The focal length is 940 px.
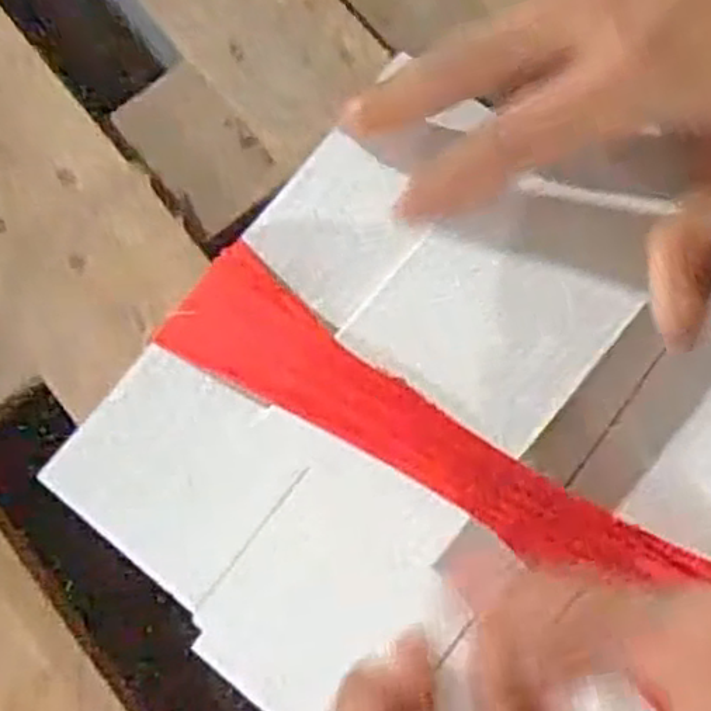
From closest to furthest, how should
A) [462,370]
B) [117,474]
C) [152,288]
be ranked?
[462,370]
[117,474]
[152,288]

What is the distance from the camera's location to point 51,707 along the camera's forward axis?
1.797 ft

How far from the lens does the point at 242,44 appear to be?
0.600m

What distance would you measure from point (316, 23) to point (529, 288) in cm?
38.8

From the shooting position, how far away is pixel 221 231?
58.9 centimetres

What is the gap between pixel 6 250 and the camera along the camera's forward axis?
606mm

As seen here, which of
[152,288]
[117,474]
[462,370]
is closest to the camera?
[462,370]

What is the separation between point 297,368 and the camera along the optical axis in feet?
0.942

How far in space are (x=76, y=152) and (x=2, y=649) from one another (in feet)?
0.913

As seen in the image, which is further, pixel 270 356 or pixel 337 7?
pixel 337 7

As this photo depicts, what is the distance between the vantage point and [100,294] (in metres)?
0.586

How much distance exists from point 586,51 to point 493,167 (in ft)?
0.144

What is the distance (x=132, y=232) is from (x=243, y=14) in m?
0.157

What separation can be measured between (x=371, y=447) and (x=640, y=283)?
102mm

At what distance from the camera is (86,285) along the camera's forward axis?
58.7 centimetres

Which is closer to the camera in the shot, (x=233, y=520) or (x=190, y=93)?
(x=233, y=520)

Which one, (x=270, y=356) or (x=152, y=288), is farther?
(x=152, y=288)

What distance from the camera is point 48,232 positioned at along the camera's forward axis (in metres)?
0.596

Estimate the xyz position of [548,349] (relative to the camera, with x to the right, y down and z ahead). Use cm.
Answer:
(5.7, -0.2, 27.3)

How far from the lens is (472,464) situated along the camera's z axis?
0.272 metres

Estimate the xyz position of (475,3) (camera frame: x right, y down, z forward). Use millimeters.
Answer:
(78, -232, 598)

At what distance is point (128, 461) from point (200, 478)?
2.3 centimetres

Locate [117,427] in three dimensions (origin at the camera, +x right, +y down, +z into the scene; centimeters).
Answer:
(-7.0, 2.1, 30.7)
